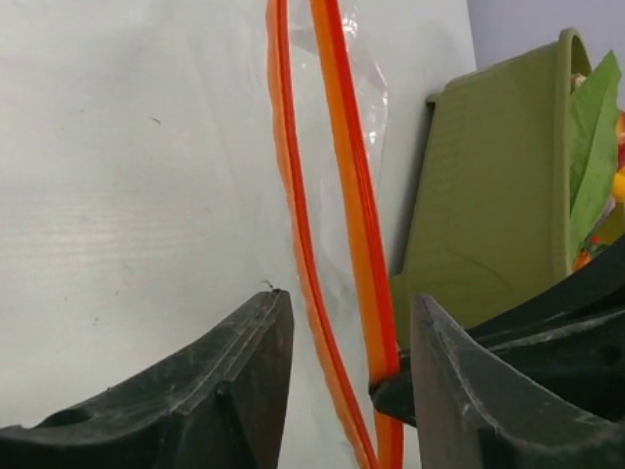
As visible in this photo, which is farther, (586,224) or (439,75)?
(439,75)

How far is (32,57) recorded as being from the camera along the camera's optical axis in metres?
0.298

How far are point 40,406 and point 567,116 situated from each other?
448 millimetres

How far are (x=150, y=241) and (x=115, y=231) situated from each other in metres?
0.022

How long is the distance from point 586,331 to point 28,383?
0.766ft

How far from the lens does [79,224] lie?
30.4 cm

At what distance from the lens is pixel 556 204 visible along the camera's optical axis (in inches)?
17.81

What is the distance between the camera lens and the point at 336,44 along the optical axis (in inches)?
7.31

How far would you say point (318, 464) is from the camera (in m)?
0.430

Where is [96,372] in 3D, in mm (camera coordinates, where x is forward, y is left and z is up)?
(299, 103, -67)

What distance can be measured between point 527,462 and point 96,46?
1.099 feet

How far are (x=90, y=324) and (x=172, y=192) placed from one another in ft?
0.296

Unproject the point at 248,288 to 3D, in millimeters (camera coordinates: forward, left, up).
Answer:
(395, 40, -35)

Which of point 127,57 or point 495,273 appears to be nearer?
point 127,57

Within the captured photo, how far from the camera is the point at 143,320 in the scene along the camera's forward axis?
1.067 feet

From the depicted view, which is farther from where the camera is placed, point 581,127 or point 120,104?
point 581,127

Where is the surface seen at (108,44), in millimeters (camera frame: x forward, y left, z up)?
(335, 109, 102)

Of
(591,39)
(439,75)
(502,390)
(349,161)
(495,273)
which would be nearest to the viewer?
(502,390)

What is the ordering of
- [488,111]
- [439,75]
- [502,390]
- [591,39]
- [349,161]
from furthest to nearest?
[591,39] → [439,75] → [488,111] → [349,161] → [502,390]

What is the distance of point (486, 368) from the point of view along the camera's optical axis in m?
0.093

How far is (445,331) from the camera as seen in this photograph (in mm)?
111

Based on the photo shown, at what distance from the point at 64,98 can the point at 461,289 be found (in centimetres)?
32.1

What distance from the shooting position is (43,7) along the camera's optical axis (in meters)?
0.307
